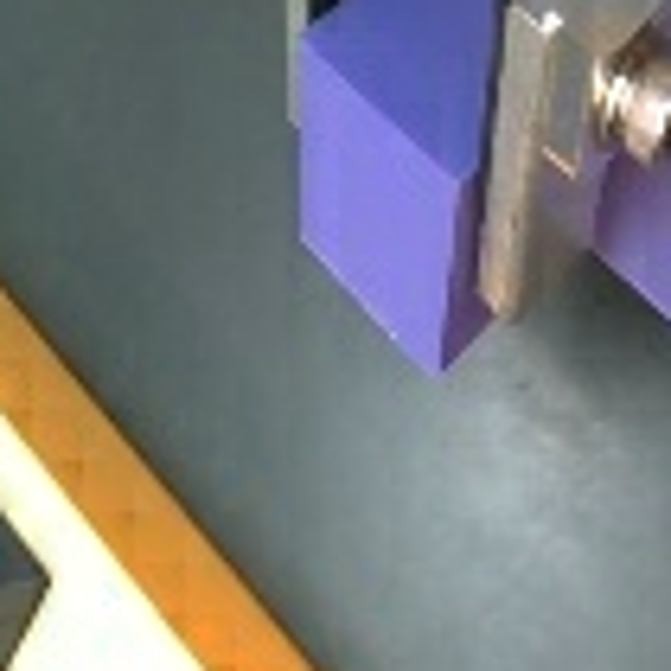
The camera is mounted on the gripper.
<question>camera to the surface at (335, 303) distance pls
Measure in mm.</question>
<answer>It's roughly 286 mm from the lens.</answer>
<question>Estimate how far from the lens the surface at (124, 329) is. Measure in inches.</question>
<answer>Around 12.2 in.</answer>
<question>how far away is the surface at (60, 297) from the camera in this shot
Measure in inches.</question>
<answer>Depth: 12.5 in.</answer>
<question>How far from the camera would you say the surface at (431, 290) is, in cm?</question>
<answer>That's 15.1 cm.</answer>
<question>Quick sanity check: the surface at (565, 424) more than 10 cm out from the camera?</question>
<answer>yep</answer>
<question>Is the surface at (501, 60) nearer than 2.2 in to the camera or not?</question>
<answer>nope</answer>
